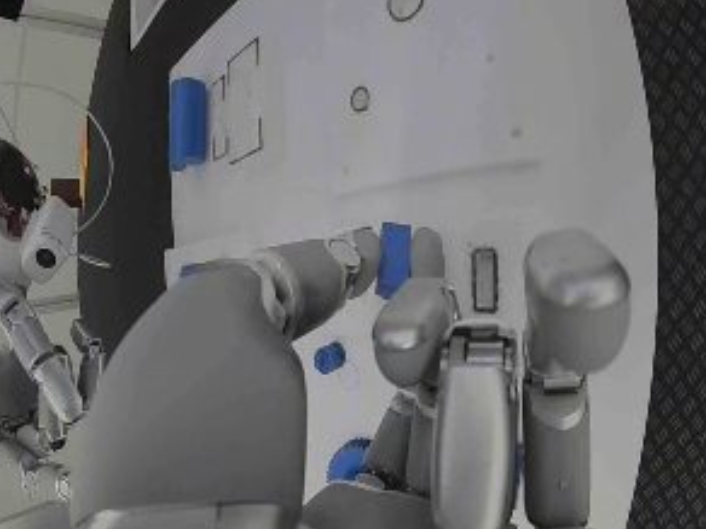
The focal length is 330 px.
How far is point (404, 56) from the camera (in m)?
0.16
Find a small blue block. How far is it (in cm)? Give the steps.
Pixel: (189, 97)
Edge pixels: (188, 78), (188, 165)
Size in pixels = 165 − 78 = 87 px
Real size ≈ 6.6 cm
Depth = focal length × real size / size in pixels = 330 × 6.6 / 87 = 25.0 cm
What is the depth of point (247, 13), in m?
0.23
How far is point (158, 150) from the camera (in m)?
0.35
